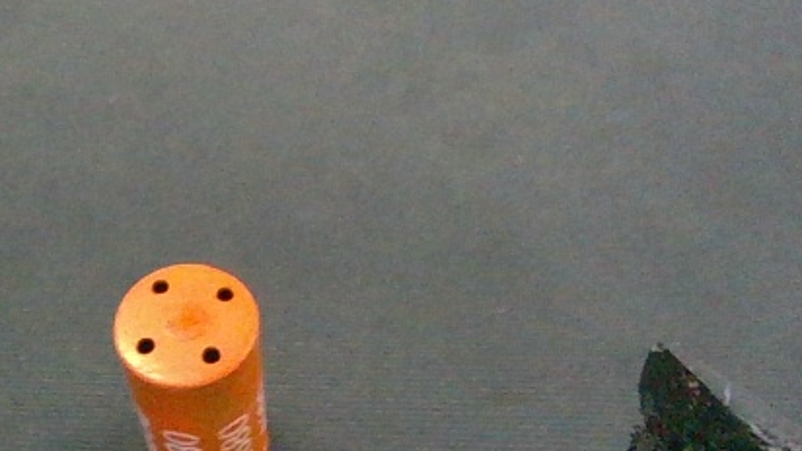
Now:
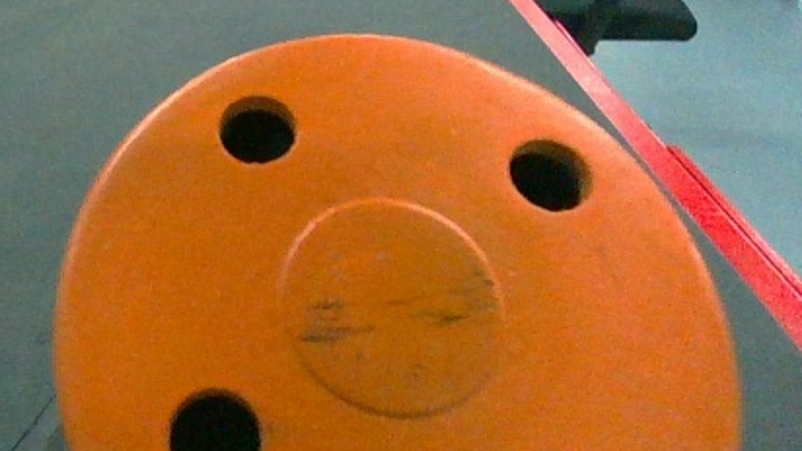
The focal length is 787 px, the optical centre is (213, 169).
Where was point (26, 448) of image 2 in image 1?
on the gripper
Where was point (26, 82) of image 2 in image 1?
[112, 10]
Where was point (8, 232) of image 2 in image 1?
[128, 250]
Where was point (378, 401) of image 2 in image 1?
moved
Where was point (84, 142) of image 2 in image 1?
[201, 99]
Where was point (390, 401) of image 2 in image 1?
moved
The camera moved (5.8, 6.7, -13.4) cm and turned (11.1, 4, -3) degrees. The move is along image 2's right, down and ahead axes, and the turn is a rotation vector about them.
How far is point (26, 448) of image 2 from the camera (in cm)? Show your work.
Match in image 1: it moves with the camera, so can't triangulate
Estimated depth ≈ 7.8 cm
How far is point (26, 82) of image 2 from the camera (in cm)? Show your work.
Match in image 1: (112, 10)
Lens distortion: small
Without the rotation = (112, 10) rotated by (-11.1, -4, 3) degrees = (63, 157)
Shift in y = 157 - 82 = 75 px
Pixels from centre = 157 - 169 = -12 px
Depth = (focal length × move down - pixels from centre × move ahead) / shift = (787 × 6.7 - (-12) × (-13.4)) / 75 = (5272.9 - 160.8) / 75 = 5112.1 / 75 = 68.2 cm
